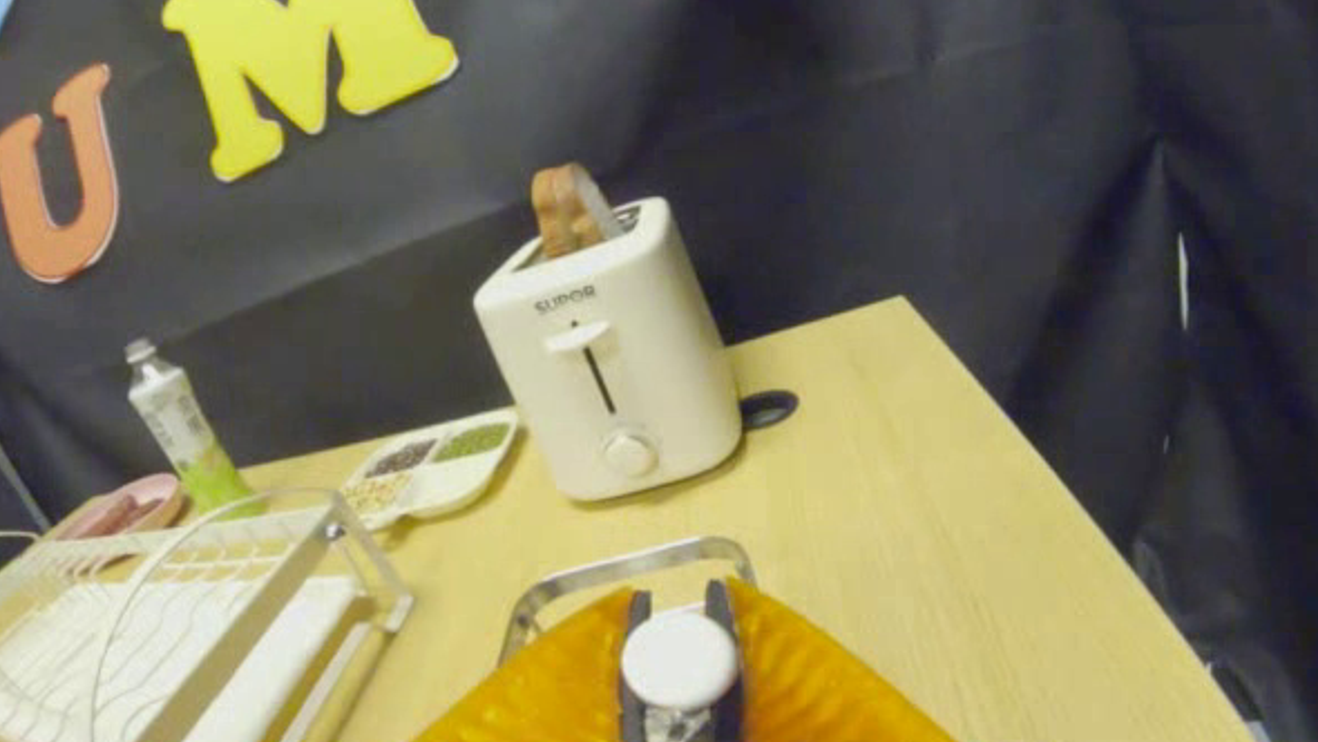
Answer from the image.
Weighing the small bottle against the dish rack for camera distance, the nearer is the dish rack.
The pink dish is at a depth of 22.8 in.
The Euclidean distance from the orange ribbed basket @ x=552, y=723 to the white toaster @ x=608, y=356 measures 11.8 in.
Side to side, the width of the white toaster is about 4.9 in.
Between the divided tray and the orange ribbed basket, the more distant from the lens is the divided tray.
